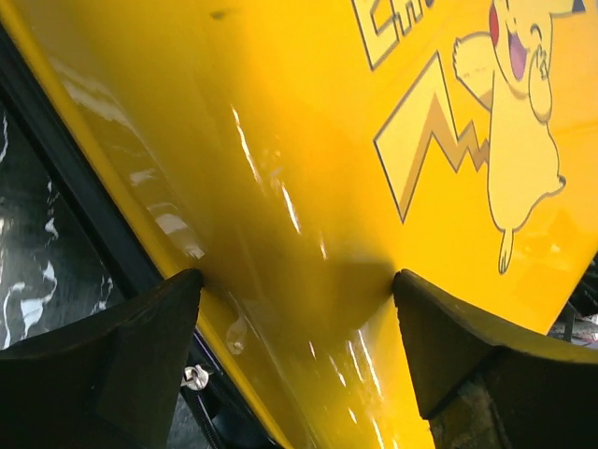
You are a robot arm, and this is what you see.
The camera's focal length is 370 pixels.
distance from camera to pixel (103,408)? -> about 0.074 m
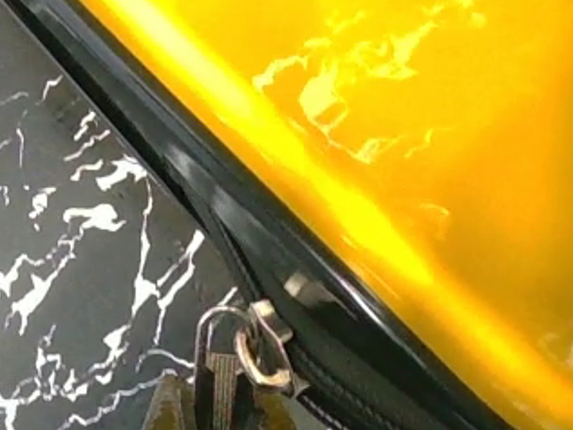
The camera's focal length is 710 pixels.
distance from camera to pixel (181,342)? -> about 0.242 m
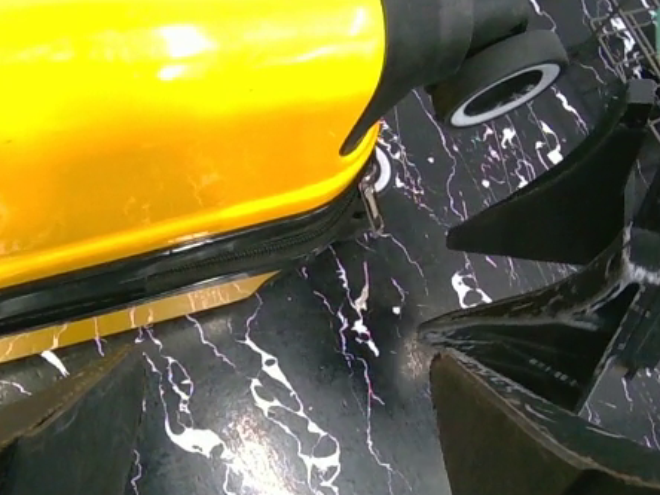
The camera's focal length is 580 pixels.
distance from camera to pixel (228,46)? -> about 0.150 m
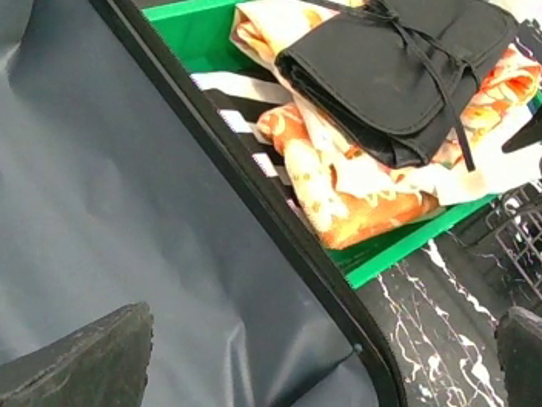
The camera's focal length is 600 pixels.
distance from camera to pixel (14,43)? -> about 0.426 m
